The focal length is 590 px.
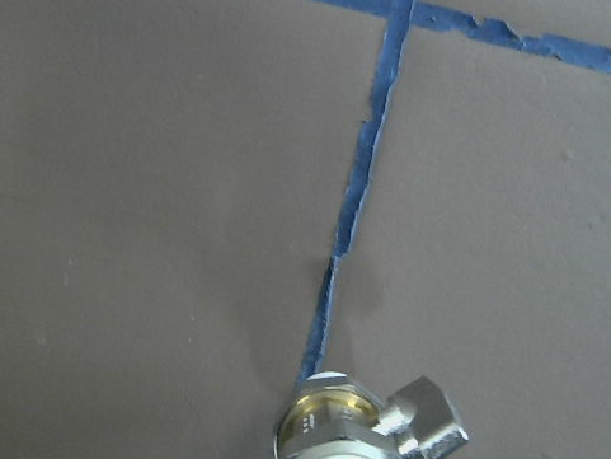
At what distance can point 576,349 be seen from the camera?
9.91 inches

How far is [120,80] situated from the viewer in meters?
0.247

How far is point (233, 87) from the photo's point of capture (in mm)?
246

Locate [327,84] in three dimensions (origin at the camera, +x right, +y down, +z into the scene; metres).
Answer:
(0.009, -0.061, 0.245)

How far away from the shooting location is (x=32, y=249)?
253 mm

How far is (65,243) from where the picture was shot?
25.2 centimetres

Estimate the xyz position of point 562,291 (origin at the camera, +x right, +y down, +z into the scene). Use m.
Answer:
(0.108, 0.026, 0.250)

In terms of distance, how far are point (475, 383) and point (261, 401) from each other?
0.092 metres

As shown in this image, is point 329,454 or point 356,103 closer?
point 329,454

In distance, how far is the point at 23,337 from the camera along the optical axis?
256mm

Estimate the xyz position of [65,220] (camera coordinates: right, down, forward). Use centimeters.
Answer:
(-10.2, -0.4, 25.2)

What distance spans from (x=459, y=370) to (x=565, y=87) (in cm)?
12.7

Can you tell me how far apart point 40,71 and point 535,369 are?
0.244 meters

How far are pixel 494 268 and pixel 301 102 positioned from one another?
0.107 metres

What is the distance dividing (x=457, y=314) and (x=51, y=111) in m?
0.192

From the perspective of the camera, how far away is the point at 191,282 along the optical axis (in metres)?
0.253

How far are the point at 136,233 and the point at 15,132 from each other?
0.067 m

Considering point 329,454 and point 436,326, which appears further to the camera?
point 436,326

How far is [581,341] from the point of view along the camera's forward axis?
251mm

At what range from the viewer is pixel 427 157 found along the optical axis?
0.247 meters
